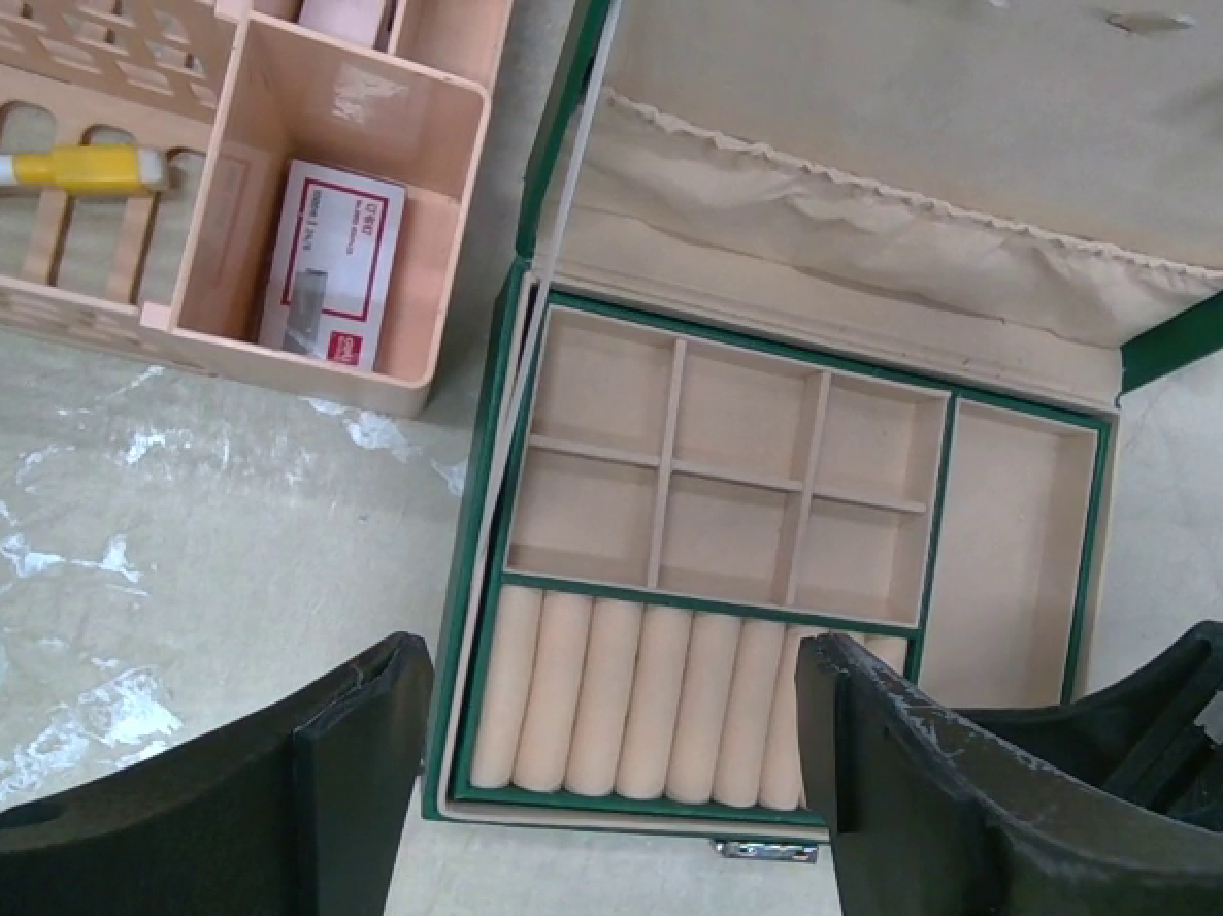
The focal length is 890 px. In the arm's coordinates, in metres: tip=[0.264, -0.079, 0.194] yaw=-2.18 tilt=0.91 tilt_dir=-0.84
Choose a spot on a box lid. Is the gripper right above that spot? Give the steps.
Box lid: pixel (951, 186)
Spot straight below the gripper: (528, 606)
Gap right in the image ≈ 0.108 m
Gap up in the image ≈ 0.118 m
Image right, in the arm's axes = (cos(yaw), sin(yaw)) = (cos(-2.18), sin(-2.18)) = (-0.572, -0.820)
Image up, in the arm's axes = (-sin(yaw), cos(yaw)) = (0.820, -0.572)
Move = gap right × image right + gap up × image up = 0.108 × (-0.572, -0.820) + 0.118 × (0.820, -0.572) = (0.035, -0.156) m
New position = tip + move = (0.264, -0.079) + (0.035, -0.156) = (0.299, -0.235) m
Length of the move = √(0.035² + (-0.156)²) = 0.160 m
Lined up (within 0.02 m)? 0.160 ≥ 0.02, so no
